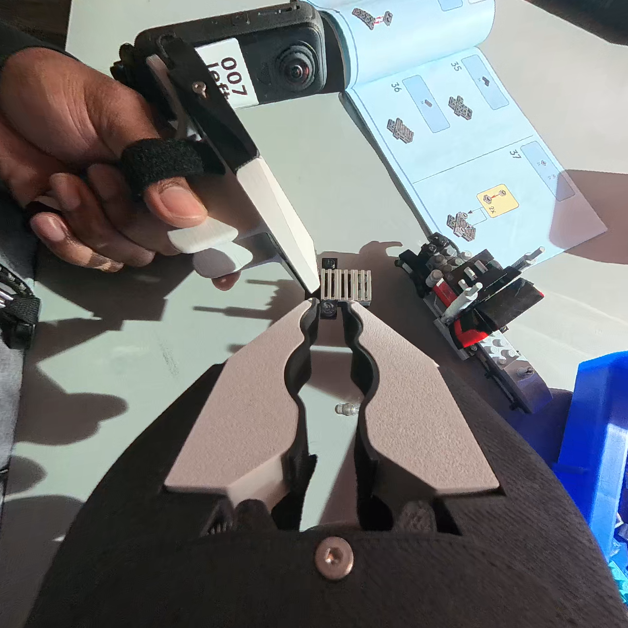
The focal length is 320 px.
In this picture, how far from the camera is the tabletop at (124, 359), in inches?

The tabletop at (124, 359) sits about 8.5 in away.

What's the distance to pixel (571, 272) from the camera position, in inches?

Roughly 9.0 in.

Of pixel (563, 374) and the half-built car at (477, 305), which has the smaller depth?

The half-built car at (477, 305) is in front.

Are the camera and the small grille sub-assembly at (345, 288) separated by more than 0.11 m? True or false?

True.

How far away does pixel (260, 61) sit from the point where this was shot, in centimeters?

It's about 21.4 cm away.

